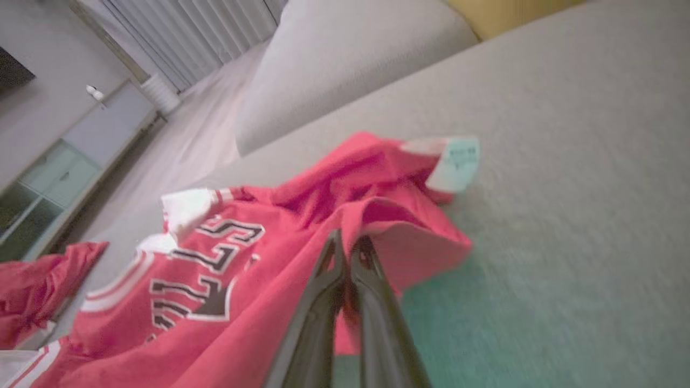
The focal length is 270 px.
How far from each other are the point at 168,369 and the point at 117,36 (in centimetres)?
416.5

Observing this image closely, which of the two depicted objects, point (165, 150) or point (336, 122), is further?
point (165, 150)

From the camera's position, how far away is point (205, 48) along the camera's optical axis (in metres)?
3.268

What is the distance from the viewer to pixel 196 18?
9.937ft

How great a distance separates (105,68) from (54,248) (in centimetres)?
207.0

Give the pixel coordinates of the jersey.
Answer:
(269, 306)

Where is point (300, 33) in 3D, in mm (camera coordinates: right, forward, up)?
(-136, 798, 553)

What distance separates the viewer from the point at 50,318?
350 mm

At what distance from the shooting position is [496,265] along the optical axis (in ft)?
0.498

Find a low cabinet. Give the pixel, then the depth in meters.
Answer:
[64,161], 1.777 meters

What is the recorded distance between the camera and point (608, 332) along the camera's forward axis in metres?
0.116

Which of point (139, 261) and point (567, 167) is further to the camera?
point (139, 261)

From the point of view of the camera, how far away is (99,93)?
2511 millimetres

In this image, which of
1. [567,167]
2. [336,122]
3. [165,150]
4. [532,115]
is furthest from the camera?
[165,150]

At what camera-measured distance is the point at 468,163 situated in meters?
0.151

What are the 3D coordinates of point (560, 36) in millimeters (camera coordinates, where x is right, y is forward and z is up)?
(222, 261, 184)

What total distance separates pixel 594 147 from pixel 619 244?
2.88 inches

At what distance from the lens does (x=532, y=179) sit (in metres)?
0.173

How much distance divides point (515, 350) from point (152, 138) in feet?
10.772
